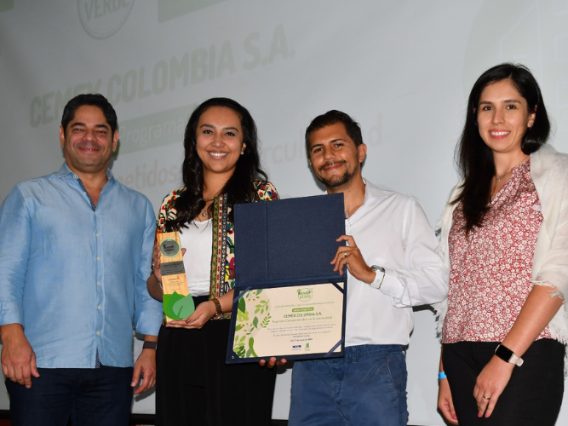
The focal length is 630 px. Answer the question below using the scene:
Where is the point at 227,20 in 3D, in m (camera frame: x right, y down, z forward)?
(-0.31, -1.07, 3.52)

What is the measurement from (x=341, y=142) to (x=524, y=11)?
99cm

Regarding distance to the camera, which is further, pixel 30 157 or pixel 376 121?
pixel 30 157

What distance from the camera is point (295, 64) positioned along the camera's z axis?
3.21 m

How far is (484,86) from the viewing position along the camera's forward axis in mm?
2186

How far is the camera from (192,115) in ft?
8.52

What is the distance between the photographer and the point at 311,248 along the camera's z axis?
6.99 feet

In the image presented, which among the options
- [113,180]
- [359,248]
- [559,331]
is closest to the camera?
[559,331]

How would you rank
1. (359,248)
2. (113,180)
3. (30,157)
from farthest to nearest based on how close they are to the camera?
1. (30,157)
2. (113,180)
3. (359,248)

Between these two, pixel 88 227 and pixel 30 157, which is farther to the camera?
pixel 30 157

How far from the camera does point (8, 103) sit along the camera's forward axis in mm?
4377

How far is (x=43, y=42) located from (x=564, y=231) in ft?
12.0

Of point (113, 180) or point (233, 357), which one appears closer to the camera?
point (233, 357)

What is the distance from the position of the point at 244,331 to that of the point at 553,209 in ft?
3.39

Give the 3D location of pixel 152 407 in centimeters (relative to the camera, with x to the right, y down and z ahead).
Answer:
(-72, 107, 348)

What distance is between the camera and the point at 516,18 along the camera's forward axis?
2638 millimetres

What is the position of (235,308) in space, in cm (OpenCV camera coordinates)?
(-16, 32, 209)

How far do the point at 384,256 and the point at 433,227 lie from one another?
1.98 ft

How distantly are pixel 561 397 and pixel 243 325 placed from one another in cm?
98

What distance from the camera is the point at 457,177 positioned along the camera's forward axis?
273cm

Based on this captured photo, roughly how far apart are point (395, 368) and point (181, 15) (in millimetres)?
2510

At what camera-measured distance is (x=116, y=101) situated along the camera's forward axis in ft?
12.9

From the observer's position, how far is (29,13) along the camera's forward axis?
4.40 meters
